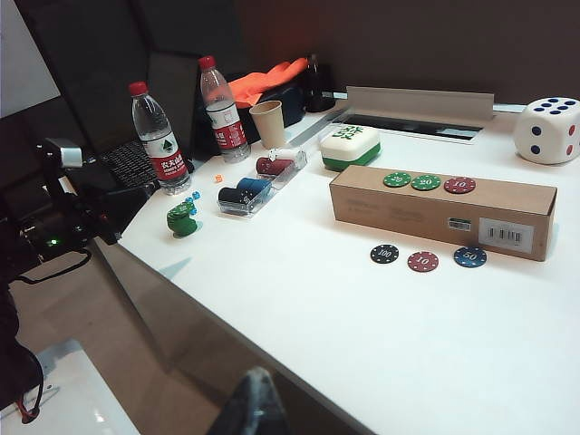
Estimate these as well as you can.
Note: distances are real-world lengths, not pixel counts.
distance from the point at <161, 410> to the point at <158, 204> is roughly 32.1 in
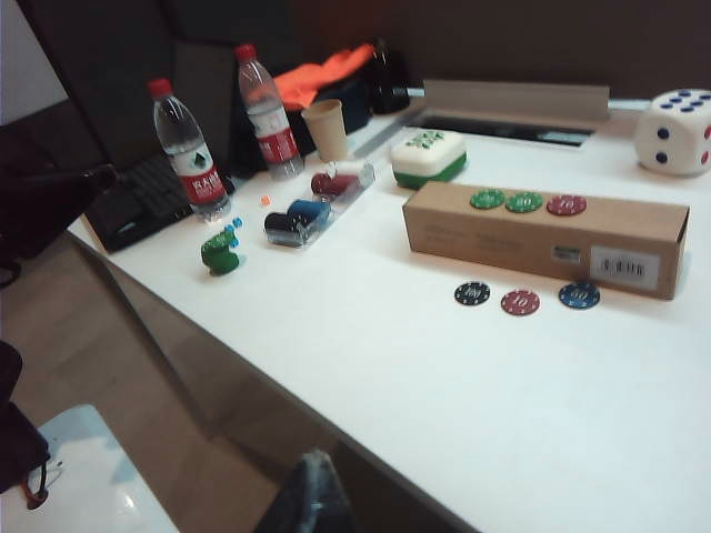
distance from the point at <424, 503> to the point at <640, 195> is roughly 18.2 in
